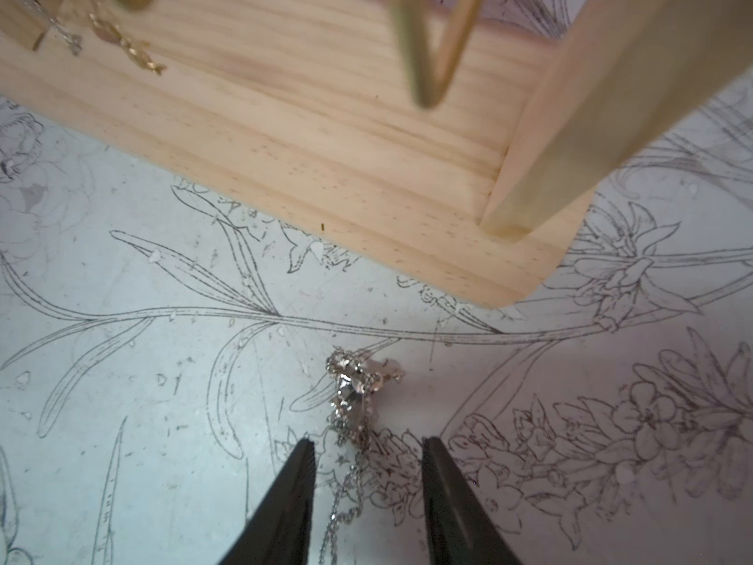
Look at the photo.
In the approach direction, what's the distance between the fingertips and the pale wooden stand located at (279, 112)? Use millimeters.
77 millimeters
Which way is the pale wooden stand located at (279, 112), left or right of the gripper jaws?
left
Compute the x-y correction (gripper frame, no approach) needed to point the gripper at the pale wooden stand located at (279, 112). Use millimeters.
left: 36 millimeters / up: 86 millimeters
